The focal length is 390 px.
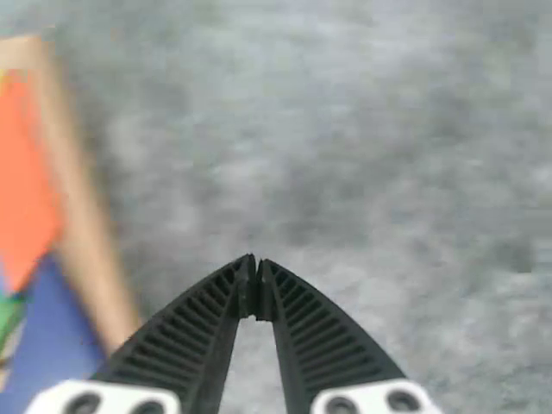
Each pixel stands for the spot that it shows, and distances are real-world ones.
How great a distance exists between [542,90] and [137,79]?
13.1 cm

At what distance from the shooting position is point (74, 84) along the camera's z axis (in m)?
0.133

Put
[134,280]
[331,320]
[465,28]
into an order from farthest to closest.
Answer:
[134,280], [465,28], [331,320]

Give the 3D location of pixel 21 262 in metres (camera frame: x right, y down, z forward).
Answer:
(-0.086, 0.021, 0.135)

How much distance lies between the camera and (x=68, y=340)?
0.467ft

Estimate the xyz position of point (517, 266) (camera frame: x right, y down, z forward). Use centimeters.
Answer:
(8.6, 2.2, 13.7)

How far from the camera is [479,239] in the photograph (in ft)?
0.446

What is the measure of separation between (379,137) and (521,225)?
0.057 meters

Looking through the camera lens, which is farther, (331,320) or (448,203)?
(448,203)

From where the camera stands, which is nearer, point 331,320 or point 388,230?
point 331,320

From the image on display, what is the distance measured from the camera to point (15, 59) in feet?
0.406

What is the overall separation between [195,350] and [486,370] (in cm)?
11.5

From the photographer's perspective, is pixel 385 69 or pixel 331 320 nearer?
pixel 331 320

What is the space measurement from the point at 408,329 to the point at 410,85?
0.086 metres

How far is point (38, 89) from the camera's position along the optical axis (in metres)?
0.125

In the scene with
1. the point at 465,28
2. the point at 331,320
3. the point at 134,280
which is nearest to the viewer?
the point at 331,320

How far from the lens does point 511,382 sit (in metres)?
0.145

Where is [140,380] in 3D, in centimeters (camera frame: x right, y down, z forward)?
(-2.6, 3.6, 7.9)

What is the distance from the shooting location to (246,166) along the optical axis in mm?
135

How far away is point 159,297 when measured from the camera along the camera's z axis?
5.82 inches

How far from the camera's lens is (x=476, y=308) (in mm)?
141

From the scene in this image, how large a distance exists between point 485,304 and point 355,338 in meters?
0.076

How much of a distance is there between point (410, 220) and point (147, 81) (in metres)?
0.101
